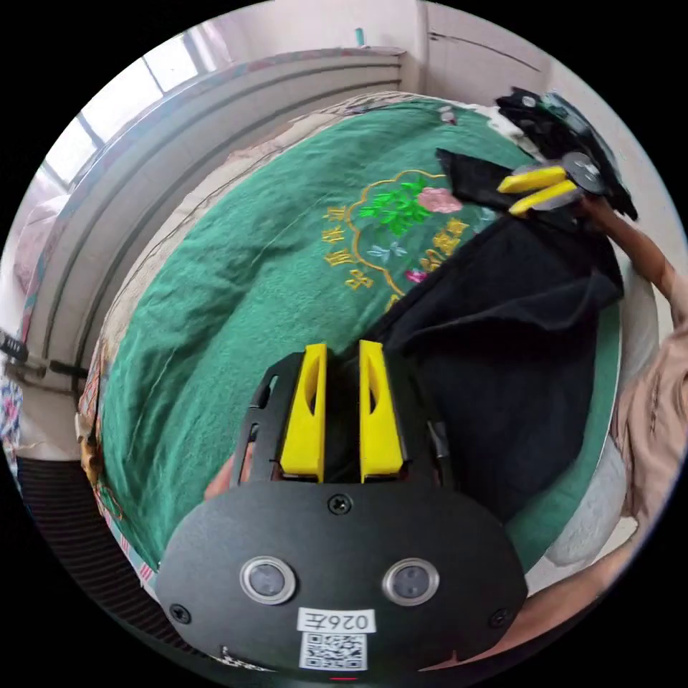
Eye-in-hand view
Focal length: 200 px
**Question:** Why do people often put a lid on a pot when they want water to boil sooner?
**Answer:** A lid traps heat and steam, so the water warms up faster.

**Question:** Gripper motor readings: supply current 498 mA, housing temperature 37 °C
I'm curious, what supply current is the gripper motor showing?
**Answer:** 498 mA

**Question:** How far into the scene is the green embroidered cloth seen at (236, 287), counting from the camera? Round it. Don't use digits.
**Answer:** twenty-two centimetres

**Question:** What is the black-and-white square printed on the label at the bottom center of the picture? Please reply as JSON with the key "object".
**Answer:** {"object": "QR code"}

**Question:** depth from camera for point (318, 276)
Round it. Don't use digits.
**Answer:** twenty-one centimetres

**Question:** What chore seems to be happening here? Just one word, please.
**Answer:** Folding

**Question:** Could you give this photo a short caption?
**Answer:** Handling laundry with two grippers

